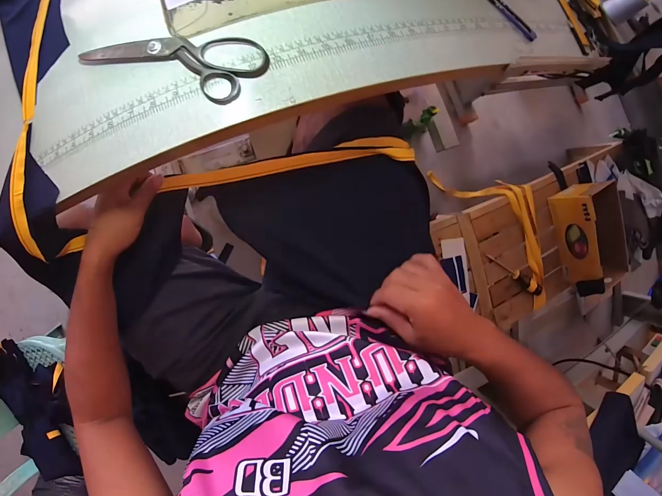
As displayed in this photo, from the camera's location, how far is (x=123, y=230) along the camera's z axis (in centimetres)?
32.1

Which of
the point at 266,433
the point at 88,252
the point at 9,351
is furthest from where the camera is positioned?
the point at 9,351

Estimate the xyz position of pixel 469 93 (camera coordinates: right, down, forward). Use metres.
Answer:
(0.463, -0.487, 0.910)

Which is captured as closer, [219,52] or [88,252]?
[219,52]

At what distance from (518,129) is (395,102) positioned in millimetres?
900

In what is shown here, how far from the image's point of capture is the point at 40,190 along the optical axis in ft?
0.817

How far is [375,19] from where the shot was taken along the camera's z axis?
28.9cm

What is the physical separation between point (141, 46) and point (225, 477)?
40.6 cm

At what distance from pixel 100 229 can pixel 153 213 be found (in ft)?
0.254

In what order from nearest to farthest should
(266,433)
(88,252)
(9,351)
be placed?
(266,433) → (88,252) → (9,351)

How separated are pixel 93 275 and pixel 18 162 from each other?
0.164 metres

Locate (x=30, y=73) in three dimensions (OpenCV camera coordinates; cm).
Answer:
(-35.1, -21.7, 22.6)

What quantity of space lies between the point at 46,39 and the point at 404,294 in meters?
0.532

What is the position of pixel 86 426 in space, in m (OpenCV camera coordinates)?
(-0.261, 0.204, 0.248)

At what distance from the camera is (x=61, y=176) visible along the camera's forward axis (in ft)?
0.827

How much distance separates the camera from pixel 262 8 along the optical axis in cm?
27.1

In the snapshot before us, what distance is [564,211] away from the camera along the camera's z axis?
0.606 m

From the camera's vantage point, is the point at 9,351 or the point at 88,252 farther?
the point at 9,351

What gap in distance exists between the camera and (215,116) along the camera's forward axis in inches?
10.87

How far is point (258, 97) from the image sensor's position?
280 millimetres

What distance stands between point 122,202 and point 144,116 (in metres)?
0.109

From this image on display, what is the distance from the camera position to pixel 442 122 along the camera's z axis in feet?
2.896

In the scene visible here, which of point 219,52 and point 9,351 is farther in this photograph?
point 9,351
